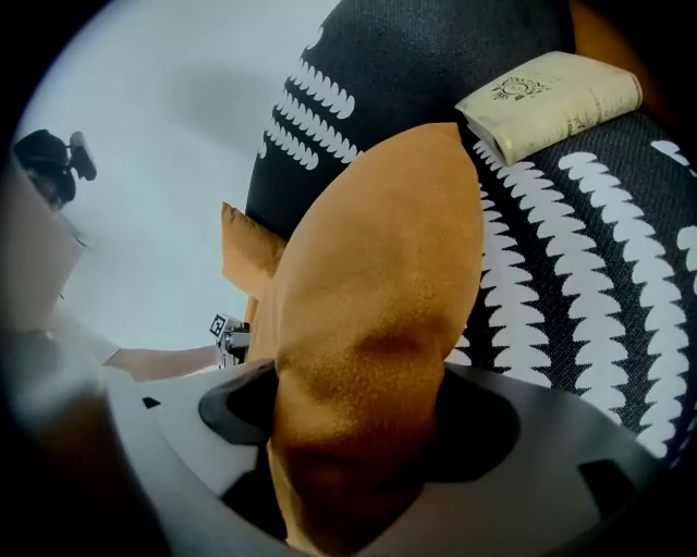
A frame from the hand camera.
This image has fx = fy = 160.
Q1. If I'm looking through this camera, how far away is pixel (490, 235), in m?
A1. 0.130m

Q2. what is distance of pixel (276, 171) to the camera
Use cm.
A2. 35.2cm

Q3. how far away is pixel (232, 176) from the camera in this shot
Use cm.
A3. 41.3cm

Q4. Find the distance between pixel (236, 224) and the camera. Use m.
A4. 0.460m

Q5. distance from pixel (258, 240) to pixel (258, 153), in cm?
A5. 26.6cm

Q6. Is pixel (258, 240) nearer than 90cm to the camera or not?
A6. yes

